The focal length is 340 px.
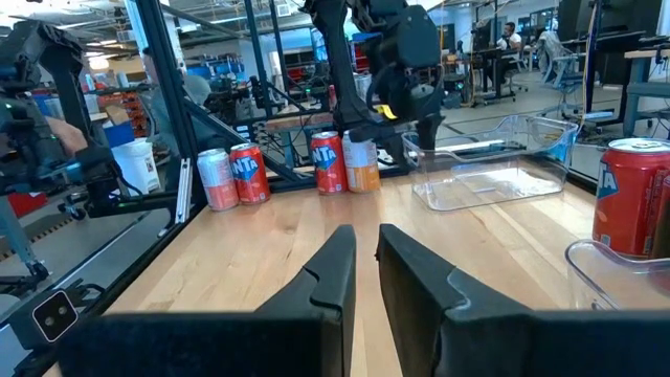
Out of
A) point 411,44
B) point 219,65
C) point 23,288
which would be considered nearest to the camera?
point 411,44

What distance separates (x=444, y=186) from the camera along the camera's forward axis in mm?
678

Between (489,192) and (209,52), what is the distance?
4.236 metres

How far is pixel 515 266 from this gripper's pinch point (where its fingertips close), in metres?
0.364

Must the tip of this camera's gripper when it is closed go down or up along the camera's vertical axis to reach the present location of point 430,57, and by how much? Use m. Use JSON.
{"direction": "up", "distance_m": 0.198}

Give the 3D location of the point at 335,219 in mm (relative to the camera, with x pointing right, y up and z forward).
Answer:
(-7, -48, 606)

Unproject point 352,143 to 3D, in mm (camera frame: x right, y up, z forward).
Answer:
(25, 93, 676)

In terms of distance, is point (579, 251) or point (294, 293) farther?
point (579, 251)

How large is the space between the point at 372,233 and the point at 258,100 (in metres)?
2.195

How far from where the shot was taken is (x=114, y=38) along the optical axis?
4.459m

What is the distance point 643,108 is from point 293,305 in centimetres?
439.4

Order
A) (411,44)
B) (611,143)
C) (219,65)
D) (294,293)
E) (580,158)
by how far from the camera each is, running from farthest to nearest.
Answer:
1. (219,65)
2. (580,158)
3. (411,44)
4. (611,143)
5. (294,293)

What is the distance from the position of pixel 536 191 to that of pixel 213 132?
665 mm

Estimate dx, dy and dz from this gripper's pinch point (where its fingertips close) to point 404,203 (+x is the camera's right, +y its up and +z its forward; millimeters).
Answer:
(108, -3, 522)

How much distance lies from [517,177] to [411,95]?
312 mm

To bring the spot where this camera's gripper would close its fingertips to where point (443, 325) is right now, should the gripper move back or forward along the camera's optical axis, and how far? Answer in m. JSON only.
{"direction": "back", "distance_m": 0.051}

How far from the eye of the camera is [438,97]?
0.504m

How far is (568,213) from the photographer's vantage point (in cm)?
50.9

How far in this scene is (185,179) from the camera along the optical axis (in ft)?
2.463

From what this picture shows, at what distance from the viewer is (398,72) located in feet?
1.666

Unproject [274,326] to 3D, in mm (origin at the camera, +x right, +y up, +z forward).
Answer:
(-7, -14, 36)

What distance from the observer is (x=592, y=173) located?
0.624 meters

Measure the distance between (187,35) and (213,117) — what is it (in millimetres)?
3911

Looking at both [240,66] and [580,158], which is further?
[240,66]

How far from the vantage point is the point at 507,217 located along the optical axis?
1.726 feet

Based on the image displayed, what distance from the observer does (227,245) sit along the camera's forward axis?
0.572m

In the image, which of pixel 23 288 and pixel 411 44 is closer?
pixel 411 44
